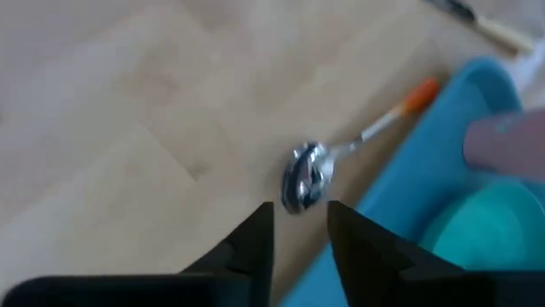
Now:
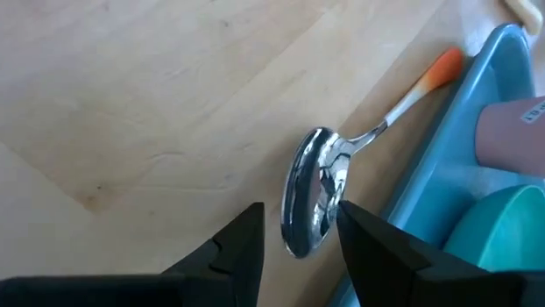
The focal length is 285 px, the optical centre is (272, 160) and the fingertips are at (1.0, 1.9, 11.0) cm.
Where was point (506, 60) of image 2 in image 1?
[489, 84]
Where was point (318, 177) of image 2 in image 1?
[306, 171]
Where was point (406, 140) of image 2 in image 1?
[387, 148]
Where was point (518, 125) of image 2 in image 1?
[493, 137]
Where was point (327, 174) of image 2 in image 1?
[314, 169]
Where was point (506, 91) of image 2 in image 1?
[496, 108]
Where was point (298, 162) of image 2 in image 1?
[292, 162]
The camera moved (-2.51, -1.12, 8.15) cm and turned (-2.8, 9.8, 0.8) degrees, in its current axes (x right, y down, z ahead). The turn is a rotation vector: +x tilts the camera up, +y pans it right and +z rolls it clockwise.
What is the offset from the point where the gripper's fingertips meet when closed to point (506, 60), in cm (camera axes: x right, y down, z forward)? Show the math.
In image 1: (489, 84)
Lens distortion: small
With the camera's turn undone = (489, 84) rotated by (2.8, -9.8, -0.8) degrees = (422, 75)
Shift in x = 422 - 506 = -84 px
Pixels from centre = 422 - 272 = 150 px
Depth = (focal length * move right - pixels from centre * move ahead) / shift = (285 * (-2.51) - 150 * 8.15) / (-84) = (-715.35 - 1222.5) / (-84) = -1937.85 / (-84) = 23.1 cm
Right of the camera: about 19.3 cm
Down from the camera: about -8.3 cm
From the fingertips = (right, down, depth) - fingertips = (19.3, -8.3, 23.1) - (1.0, 1.9, 11.0) = (18.3, -10.2, 12.1) cm
Between the fingers? no
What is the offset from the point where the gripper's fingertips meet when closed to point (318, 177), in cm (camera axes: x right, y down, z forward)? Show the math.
In image 1: (306, 171)
Lens distortion: small
With the camera's turn undone = (306, 171) rotated by (2.8, -9.8, -0.8) degrees = (257, 157)
Shift in x = 257 - 318 = -61 px
Pixels from centre = 257 - 272 = -15 px
Depth = (focal length * move right - pixels from centre * move ahead) / shift = (285 * (-2.51) - (-15) * 8.15) / (-61) = (-715.35 - (-122.25)) / (-61) = -593.1 / (-61) = 9.7 cm
Right of the camera = (x - centre x) * depth / focal length = (318 - 272) * 9.7 / 285 = 1.6 cm
Down from the camera = (y - centre y) * depth / focal length = (177 - 160) * 9.7 / 285 = 0.6 cm
From the fingertips = (right, down, depth) - fingertips = (1.6, 0.6, 9.7) - (1.0, 1.9, 11.0) = (0.6, -1.3, -1.3) cm
Between the fingers? maybe
